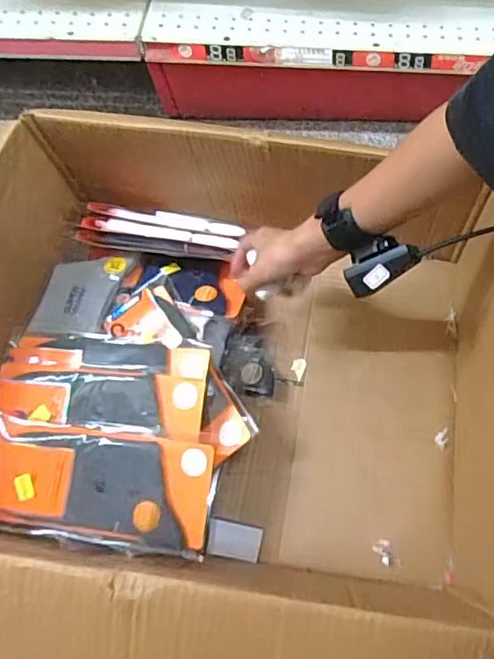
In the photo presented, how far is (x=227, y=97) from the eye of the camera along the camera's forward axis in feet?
2.72

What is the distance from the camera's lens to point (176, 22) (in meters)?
0.73

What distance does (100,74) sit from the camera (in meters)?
0.93

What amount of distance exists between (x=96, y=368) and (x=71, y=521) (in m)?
0.15

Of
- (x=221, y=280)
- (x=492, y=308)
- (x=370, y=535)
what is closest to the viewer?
(x=492, y=308)

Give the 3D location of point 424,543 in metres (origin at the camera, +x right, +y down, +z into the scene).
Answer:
(0.209, 0.239, 0.667)

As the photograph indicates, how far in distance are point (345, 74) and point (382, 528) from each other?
586 mm

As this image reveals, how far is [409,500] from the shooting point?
2.258 ft

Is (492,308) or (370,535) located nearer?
(492,308)

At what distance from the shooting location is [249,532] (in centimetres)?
69.5

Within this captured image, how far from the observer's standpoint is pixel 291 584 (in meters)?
0.67

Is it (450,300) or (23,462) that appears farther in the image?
(450,300)

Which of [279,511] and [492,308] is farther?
[279,511]

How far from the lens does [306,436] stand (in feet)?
2.41

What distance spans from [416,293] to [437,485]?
24.4 cm

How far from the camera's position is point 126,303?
729mm

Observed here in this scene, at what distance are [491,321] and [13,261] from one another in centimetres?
56.6

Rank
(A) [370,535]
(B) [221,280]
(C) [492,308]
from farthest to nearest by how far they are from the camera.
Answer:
(B) [221,280]
(A) [370,535]
(C) [492,308]

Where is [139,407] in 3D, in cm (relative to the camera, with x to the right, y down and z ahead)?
(-10.4, 7.4, 63.5)

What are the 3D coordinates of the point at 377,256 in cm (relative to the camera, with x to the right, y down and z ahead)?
(12.1, -6.6, 49.1)

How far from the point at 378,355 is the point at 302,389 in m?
0.11

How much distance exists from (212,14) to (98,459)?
0.57 meters

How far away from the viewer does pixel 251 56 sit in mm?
715
